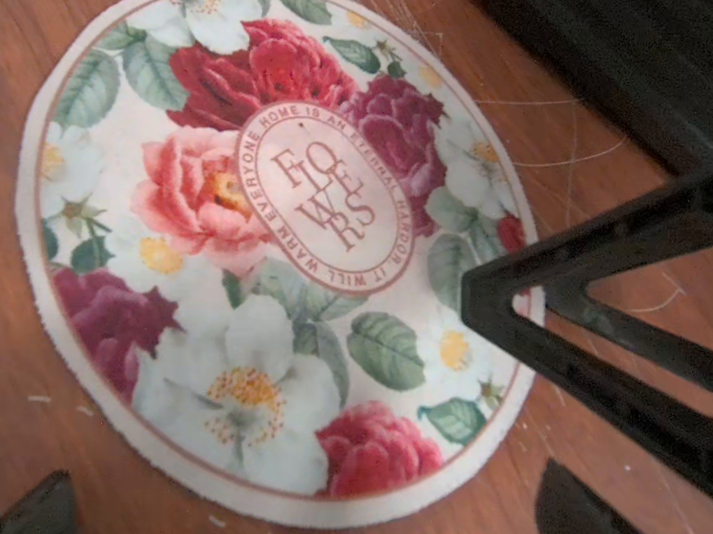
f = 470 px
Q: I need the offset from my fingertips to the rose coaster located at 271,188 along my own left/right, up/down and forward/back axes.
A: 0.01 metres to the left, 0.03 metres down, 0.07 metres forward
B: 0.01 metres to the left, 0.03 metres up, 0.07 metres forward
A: B
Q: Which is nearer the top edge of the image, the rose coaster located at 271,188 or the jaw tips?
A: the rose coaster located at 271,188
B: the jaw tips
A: A
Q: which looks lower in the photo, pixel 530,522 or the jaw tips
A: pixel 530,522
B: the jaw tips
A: A
